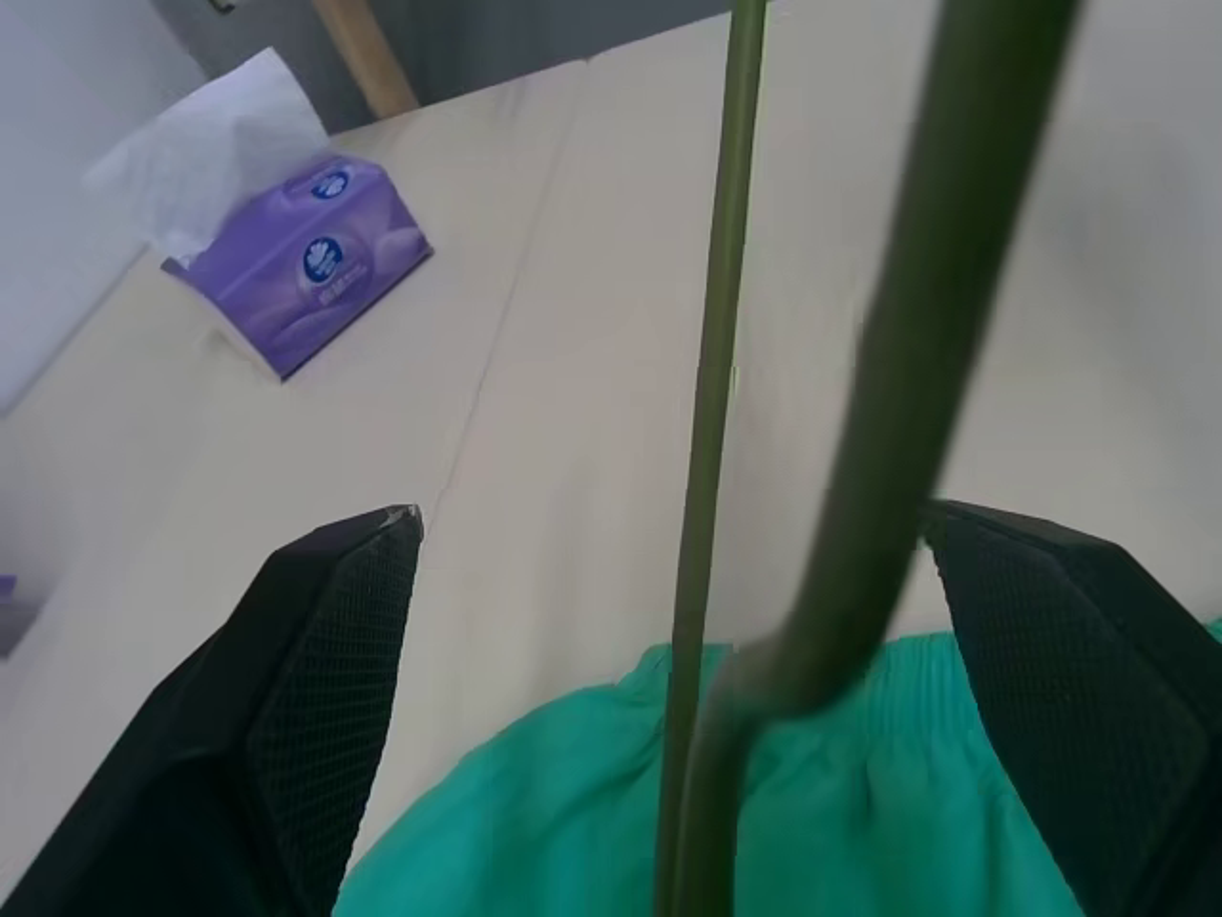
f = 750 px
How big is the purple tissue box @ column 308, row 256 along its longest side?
4.5 inches.
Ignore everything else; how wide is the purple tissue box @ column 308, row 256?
3.1 inches.
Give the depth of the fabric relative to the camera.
6.6 inches.
